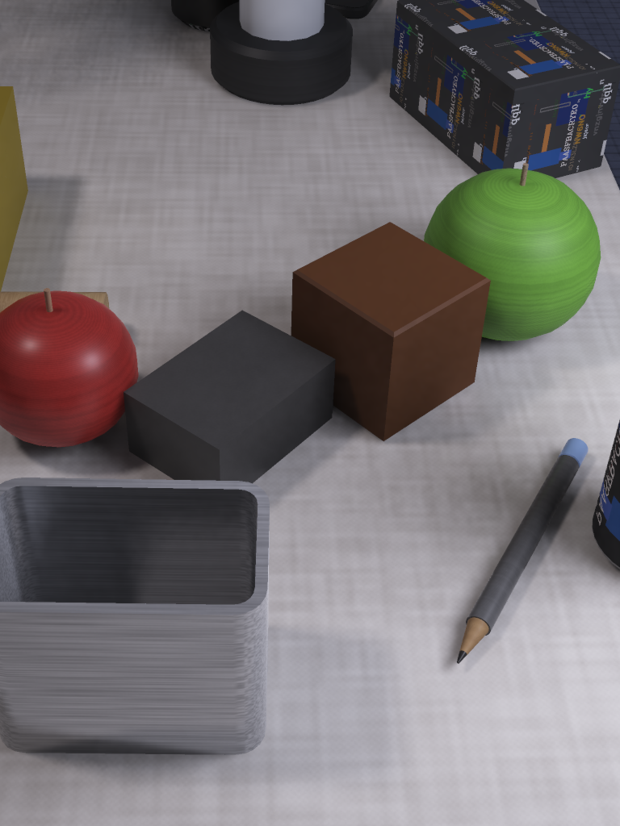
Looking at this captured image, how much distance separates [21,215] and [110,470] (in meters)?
0.204

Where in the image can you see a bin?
(133, 648)

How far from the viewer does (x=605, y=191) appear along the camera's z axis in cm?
67.9

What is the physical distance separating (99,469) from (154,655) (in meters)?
0.150

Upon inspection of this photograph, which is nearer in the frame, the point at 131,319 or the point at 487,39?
the point at 131,319

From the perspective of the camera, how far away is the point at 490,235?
525 mm

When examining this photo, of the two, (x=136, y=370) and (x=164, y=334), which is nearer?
(x=136, y=370)

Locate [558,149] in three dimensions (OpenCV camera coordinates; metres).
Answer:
(0.139, -0.148, 0.674)

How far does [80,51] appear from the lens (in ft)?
2.592

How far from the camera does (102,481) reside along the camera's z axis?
15.45 inches

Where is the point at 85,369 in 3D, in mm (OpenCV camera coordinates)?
(-88, -17, 473)

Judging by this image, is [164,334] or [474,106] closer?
[164,334]

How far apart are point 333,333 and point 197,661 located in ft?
0.603

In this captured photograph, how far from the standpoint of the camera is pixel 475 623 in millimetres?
437

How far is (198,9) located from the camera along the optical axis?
2.635ft

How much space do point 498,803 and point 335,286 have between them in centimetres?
21.7

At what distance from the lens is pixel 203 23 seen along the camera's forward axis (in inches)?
31.85

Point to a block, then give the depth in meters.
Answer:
[230,403], 0.485 meters

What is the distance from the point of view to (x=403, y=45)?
0.721 metres
